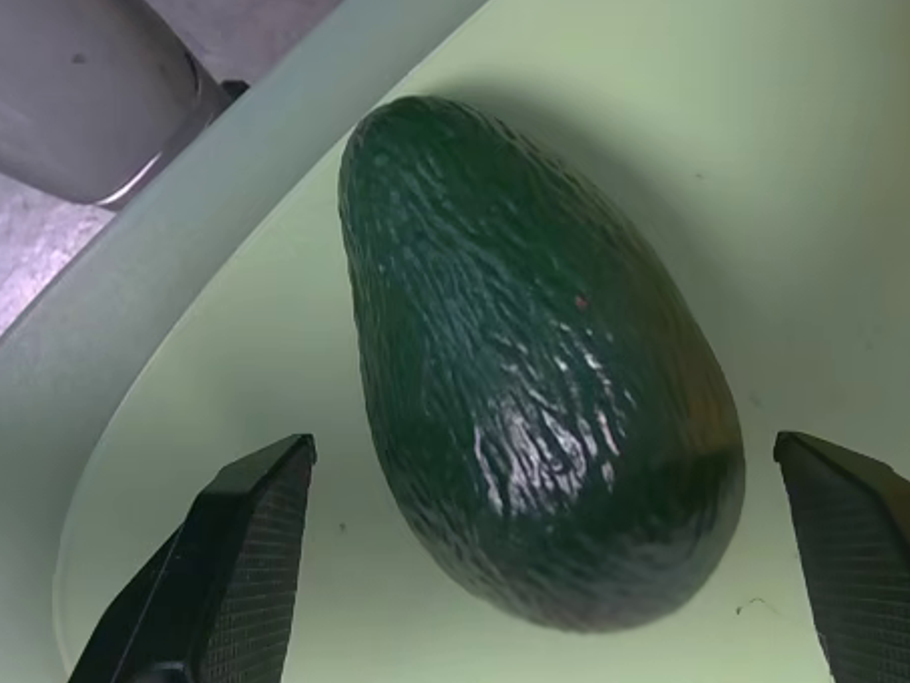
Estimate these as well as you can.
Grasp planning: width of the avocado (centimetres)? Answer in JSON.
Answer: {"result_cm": 5.6}
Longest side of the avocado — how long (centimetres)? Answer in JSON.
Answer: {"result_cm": 9.9}
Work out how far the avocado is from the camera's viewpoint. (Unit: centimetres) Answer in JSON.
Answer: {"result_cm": 11.8}
